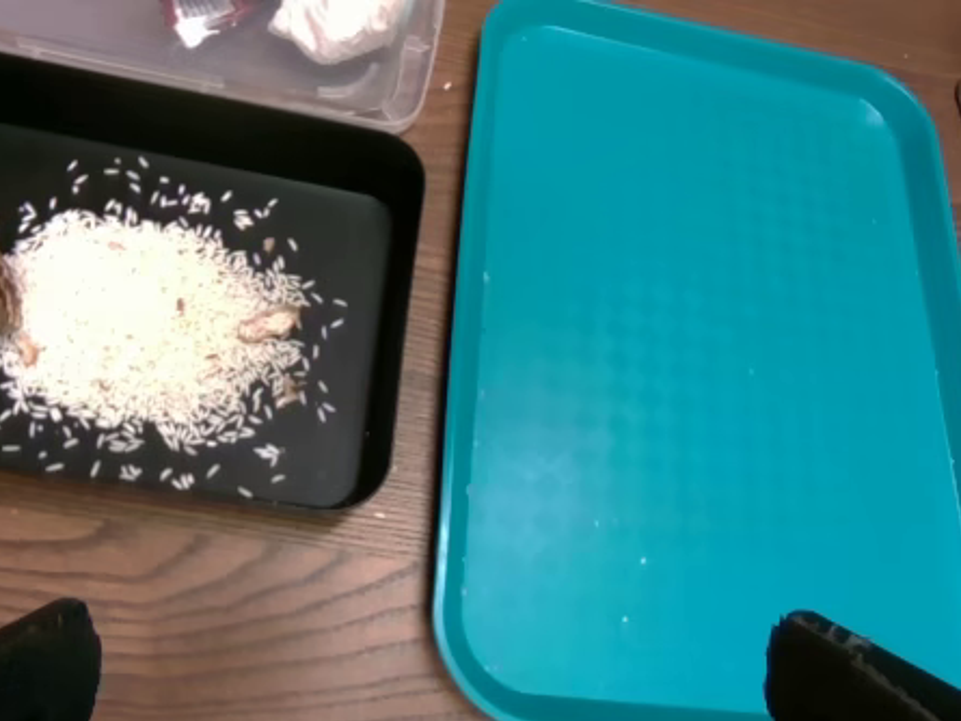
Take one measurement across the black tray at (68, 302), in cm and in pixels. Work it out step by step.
Actual size ≈ 17.6 cm
Edges: (46, 462), (100, 77)
Apparent size = √((100 − 46)² + (462 − 77)²) = 389 px
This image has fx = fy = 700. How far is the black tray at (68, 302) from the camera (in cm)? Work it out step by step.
Depth = focal length × actual size / apparent size = 700 × 17.6 / 389 = 31.7 cm
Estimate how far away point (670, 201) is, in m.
0.41
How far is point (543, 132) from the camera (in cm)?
40.3
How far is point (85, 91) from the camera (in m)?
0.32
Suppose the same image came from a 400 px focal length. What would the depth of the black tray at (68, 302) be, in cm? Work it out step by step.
Depth = focal length × actual size / apparent size = 400 × 17.6 / 389 = 18.1 cm
